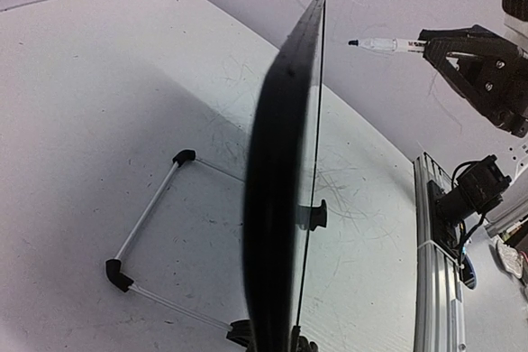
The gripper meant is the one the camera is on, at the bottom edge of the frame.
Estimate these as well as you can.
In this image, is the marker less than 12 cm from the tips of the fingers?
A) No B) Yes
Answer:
A
